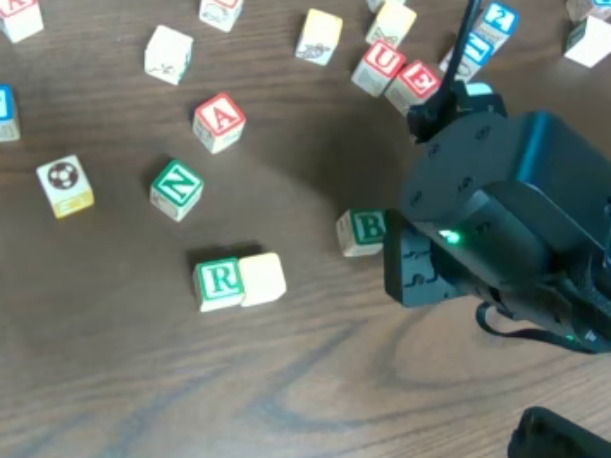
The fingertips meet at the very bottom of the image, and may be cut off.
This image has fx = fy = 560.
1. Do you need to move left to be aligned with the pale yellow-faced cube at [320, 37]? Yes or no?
No.
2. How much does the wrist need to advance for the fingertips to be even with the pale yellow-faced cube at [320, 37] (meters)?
That'd be 0.431 meters.
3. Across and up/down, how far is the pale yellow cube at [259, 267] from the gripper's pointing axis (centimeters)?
Go 1.8 centimeters to the right and 12.0 centimeters down.
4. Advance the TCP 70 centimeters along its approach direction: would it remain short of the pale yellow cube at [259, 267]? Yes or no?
No.
